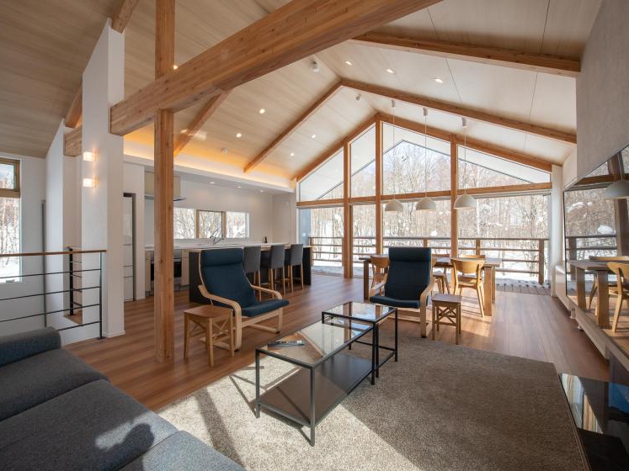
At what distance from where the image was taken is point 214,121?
639 cm

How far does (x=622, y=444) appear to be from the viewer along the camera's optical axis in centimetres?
133

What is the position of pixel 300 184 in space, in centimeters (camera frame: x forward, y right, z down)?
(968, -43, -160)

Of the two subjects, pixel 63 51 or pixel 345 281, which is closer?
pixel 63 51

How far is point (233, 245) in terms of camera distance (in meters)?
8.36

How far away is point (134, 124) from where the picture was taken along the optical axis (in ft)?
11.8

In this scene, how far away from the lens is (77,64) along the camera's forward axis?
442cm

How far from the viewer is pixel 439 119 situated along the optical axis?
634 cm

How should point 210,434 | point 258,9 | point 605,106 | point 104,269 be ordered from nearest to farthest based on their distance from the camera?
point 210,434, point 605,106, point 104,269, point 258,9

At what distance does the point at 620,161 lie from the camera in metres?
1.80

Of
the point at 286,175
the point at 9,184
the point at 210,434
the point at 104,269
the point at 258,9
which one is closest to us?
the point at 210,434

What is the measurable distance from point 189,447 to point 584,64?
415 centimetres

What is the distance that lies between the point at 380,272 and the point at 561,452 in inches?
168

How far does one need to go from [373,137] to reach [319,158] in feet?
5.67

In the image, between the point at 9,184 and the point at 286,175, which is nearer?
the point at 9,184

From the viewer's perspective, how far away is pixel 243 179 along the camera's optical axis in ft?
26.6

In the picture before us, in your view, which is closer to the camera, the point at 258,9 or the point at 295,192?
the point at 258,9

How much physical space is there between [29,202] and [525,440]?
26.3 feet

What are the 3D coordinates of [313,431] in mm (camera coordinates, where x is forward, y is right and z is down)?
(1769, -1, 1122)

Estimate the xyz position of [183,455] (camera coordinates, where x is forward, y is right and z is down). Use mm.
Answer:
(1123, -468, 789)

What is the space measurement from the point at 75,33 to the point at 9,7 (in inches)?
23.2

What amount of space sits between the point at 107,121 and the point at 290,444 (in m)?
4.09

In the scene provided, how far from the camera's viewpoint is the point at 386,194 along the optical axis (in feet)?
26.2
